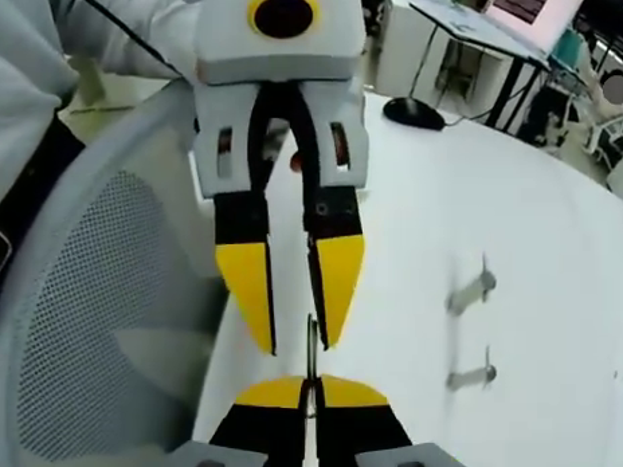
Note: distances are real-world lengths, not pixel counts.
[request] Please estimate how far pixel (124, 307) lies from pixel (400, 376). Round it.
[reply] 25 centimetres
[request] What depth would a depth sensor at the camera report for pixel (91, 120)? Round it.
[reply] 194 centimetres
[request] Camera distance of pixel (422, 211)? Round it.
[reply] 33 centimetres
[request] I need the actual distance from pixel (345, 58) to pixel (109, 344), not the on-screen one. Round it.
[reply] 25 centimetres
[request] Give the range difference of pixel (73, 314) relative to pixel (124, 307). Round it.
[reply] -5 centimetres
